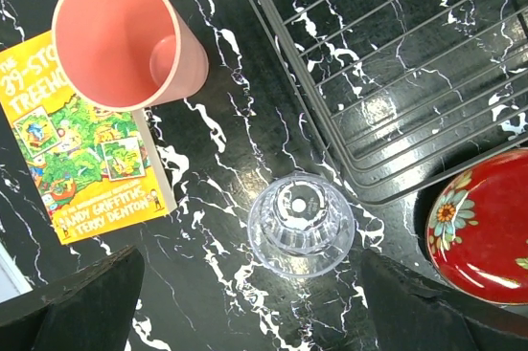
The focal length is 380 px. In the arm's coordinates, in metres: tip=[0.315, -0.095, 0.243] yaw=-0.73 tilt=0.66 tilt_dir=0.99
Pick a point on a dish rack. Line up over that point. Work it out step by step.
Dish rack: at (424, 74)
Spot straight below the gripper: (283, 174)
Gap right in the picture ~ 0.127 m
Gap up in the picture ~ 0.096 m
Picture right, in the arm's axes = (cos(yaw), sin(yaw)) = (cos(-0.73), sin(-0.73)) = (0.745, -0.667)
Picture up, in the arm's axes = (-sin(yaw), cos(yaw)) = (0.667, 0.745)
Move = gap right * picture right + gap up * picture up = 0.127 * (0.745, -0.667) + 0.096 * (0.667, 0.745) = (0.159, -0.013) m
Target = tip + move = (0.315, -0.095) + (0.159, -0.013) = (0.474, -0.108) m
Distance to move = sqrt(0.159**2 + (-0.013)**2) = 0.160 m
Already lined up (within 0.02 m)? 0.160 >= 0.02, so no
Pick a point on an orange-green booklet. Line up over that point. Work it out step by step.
Orange-green booklet: at (91, 157)
Spot straight below the gripper: (283, 174)
Gap right in the picture ~ -0.189 m
Gap up in the picture ~ 0.016 m
Picture right, in the arm's axes = (cos(yaw), sin(yaw)) = (cos(-0.73), sin(-0.73)) = (0.745, -0.667)
Picture up, in the arm's axes = (-sin(yaw), cos(yaw)) = (0.667, 0.745)
Move = gap right * picture right + gap up * picture up = -0.189 * (0.745, -0.667) + 0.016 * (0.667, 0.745) = (-0.130, 0.138) m
Target = tip + move = (0.315, -0.095) + (-0.130, 0.138) = (0.185, 0.043) m
Distance to move = sqrt((-0.130)**2 + 0.138**2) = 0.190 m
Already lined up (within 0.02 m)? 0.190 >= 0.02, so no
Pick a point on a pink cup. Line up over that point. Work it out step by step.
Pink cup: at (129, 56)
Spot straight below the gripper: (283, 174)
Gap right in the picture ~ -0.135 m
Gap up in the picture ~ 0.107 m
Picture right, in the arm's axes = (cos(yaw), sin(yaw)) = (cos(-0.73), sin(-0.73)) = (0.745, -0.667)
Picture up, in the arm's axes = (-sin(yaw), cos(yaw)) = (0.667, 0.745)
Move = gap right * picture right + gap up * picture up = -0.135 * (0.745, -0.667) + 0.107 * (0.667, 0.745) = (-0.029, 0.170) m
Target = tip + move = (0.315, -0.095) + (-0.029, 0.170) = (0.286, 0.075) m
Distance to move = sqrt((-0.029)**2 + 0.170**2) = 0.172 m
Already lined up (within 0.02 m)? 0.172 >= 0.02, so no
